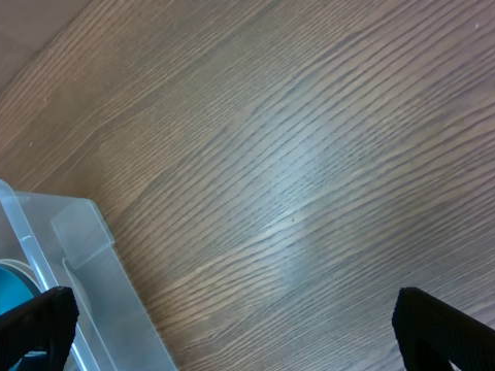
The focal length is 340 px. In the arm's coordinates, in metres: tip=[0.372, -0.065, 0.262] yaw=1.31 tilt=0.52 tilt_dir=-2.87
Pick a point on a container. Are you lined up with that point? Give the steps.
Container: at (120, 340)
Where the gripper would land: (303, 220)
Offset right in the image: about -0.226 m
Offset up in the image: about -0.159 m
Image right, in the arm's axes = (cos(yaw), sin(yaw)) = (cos(1.31), sin(1.31)) = (0.258, 0.966)
Image up, in the arm's axes = (-sin(yaw), cos(yaw)) = (-0.966, 0.258)
Move = offset right * image right + offset up * image up = -0.226 * (0.258, 0.966) + (-0.159) * (-0.966, 0.258) = (0.095, -0.259) m
Goal = tip + move = (0.372, -0.065) + (0.095, -0.259) = (0.467, -0.324) m
Distance to move = sqrt(0.095^2 + (-0.259)^2) = 0.276 m
Lined up (within 0.02 m)? 0.276 >= 0.02, so no
